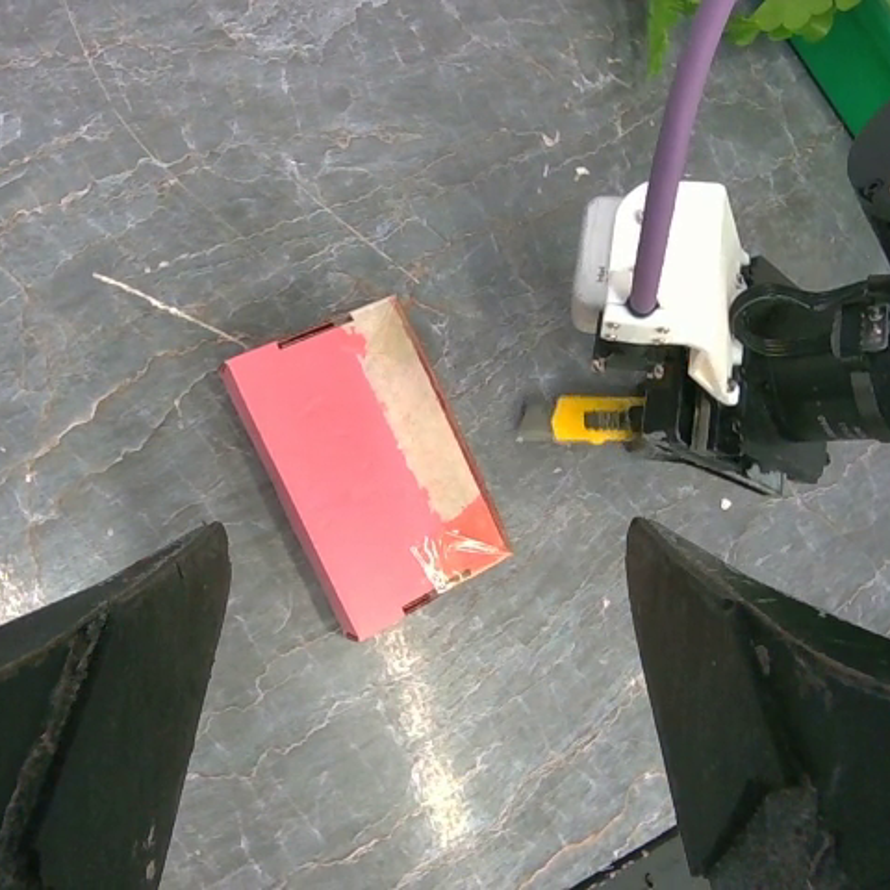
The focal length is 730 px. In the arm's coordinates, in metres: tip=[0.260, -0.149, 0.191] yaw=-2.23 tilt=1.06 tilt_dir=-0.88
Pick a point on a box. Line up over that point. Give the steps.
Box: at (340, 403)
Spot straight below the gripper: (275, 551)
Gap right in the picture ≈ 0.020 m
Gap up in the picture ≈ 0.061 m
Picture right, in the arm's axes = (cos(yaw), sin(yaw)) = (cos(-2.23), sin(-2.23)) = (-0.612, -0.790)
Picture up, in the arm's axes = (-sin(yaw), cos(yaw)) = (0.790, -0.612)
Move = gap right · picture right + gap up · picture up = 0.020 · (-0.612, -0.790) + 0.061 · (0.790, -0.612) = (0.036, -0.053) m
New position = tip + move = (0.260, -0.149) + (0.036, -0.053) = (0.296, -0.202) m
Length of the move = √(0.036² + (-0.053)²) = 0.064 m
Lined up to begin with (within 0.02 m)? 0.064 ≥ 0.02, so no
